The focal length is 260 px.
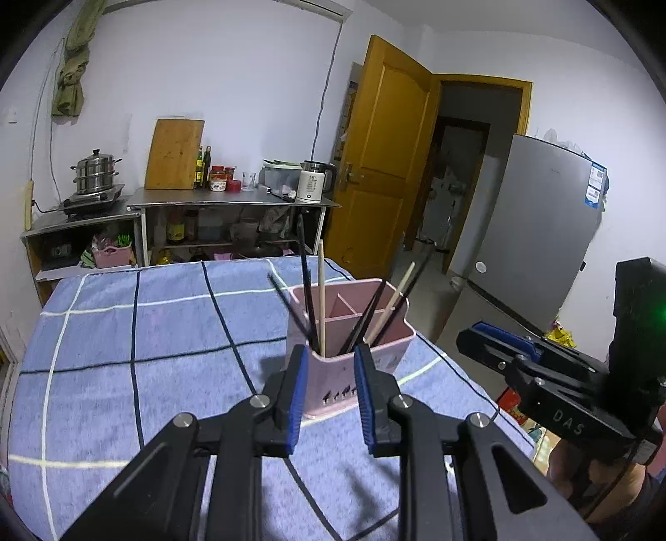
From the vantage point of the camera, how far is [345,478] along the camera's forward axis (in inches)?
8.83

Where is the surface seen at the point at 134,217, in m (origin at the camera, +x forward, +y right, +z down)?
(0.876, -0.877, -0.309)

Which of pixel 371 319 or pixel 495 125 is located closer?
pixel 371 319

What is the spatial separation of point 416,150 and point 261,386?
1.993 meters

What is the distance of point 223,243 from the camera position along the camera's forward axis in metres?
1.466

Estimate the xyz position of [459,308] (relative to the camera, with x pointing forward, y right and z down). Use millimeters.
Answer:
(1176, 656, 111)

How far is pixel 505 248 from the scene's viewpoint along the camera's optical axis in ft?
3.058

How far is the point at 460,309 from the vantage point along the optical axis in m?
1.173

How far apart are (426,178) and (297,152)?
216.0 cm

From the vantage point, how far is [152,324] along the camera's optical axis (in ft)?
1.174

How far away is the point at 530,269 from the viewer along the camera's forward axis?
84.0cm

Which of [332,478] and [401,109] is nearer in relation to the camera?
[332,478]

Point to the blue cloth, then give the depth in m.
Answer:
[146, 354], 0.301 m

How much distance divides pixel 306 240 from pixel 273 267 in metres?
1.118

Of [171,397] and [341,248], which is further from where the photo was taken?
[341,248]

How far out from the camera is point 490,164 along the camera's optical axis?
2241 millimetres

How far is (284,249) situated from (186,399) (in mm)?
1412

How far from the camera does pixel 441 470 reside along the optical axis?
46 mm
